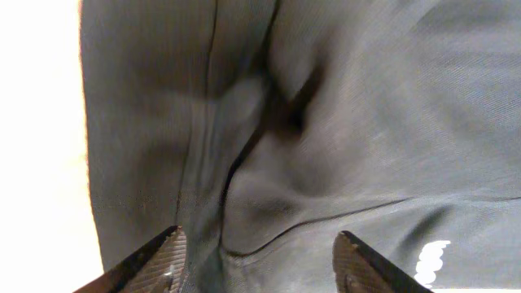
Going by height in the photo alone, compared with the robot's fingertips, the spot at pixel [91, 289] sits lower.
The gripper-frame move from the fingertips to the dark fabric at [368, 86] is 0.054 m to the right, 0.042 m up and 0.061 m forward.
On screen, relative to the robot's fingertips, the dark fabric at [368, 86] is higher.
